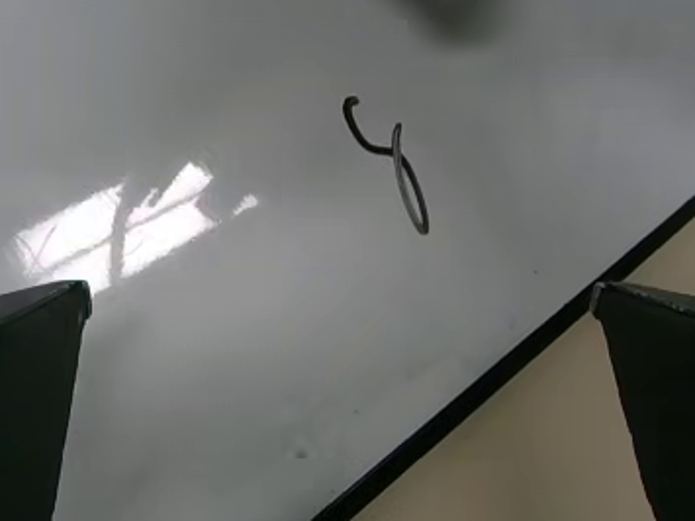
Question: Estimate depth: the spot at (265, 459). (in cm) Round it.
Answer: The spot at (265, 459) sits about 15 cm away.

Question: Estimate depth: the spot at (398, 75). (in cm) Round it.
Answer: The spot at (398, 75) sits about 19 cm away.

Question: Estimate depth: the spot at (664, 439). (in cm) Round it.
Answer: The spot at (664, 439) sits about 9 cm away.

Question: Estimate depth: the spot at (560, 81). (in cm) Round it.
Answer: The spot at (560, 81) sits about 22 cm away.

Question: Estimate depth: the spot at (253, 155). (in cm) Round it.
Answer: The spot at (253, 155) sits about 16 cm away.

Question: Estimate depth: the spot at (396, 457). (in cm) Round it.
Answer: The spot at (396, 457) sits about 16 cm away.

